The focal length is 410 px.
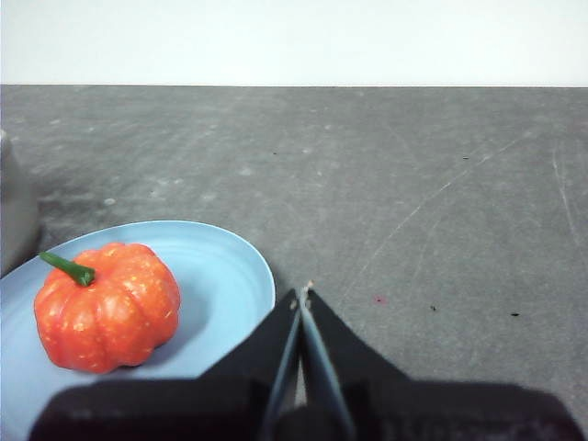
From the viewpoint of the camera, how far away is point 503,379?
240 mm

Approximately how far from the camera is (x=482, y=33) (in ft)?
2.15

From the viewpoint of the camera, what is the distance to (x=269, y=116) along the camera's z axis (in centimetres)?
62.7

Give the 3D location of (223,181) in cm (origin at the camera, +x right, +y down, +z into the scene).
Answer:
(-8.6, -4.2, 45.9)

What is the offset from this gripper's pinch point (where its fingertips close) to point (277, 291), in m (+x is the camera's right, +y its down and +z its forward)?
(-0.018, 0.029, 0.178)

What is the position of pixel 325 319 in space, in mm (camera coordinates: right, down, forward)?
(6, 25, 105)

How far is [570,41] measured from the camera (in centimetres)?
63.8

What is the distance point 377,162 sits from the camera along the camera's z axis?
481 millimetres

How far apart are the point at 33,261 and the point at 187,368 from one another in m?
0.15

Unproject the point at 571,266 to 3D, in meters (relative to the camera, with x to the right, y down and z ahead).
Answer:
(0.204, 0.036, 0.315)

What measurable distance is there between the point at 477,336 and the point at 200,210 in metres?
0.27

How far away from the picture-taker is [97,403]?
5.2 cm

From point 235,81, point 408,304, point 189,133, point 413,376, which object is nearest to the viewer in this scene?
point 413,376

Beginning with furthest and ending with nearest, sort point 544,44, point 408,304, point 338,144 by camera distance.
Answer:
point 544,44
point 338,144
point 408,304

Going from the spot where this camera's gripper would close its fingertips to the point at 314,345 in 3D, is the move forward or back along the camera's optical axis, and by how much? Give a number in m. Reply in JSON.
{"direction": "back", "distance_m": 0.038}

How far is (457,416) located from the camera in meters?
0.05

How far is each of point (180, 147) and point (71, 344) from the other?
35.9 centimetres

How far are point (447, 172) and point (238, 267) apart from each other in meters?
0.26

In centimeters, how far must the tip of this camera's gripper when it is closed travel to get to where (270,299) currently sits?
14.4

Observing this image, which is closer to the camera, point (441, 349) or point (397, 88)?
point (441, 349)

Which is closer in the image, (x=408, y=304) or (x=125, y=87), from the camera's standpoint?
(x=408, y=304)

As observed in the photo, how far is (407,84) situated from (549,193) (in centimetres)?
38.4

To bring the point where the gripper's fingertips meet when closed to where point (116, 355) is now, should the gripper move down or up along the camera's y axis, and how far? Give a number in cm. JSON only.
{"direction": "down", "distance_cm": 5.0}

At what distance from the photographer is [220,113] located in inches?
25.36

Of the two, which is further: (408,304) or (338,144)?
(338,144)

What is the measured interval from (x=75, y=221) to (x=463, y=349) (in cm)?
35.7

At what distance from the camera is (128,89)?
0.78 meters
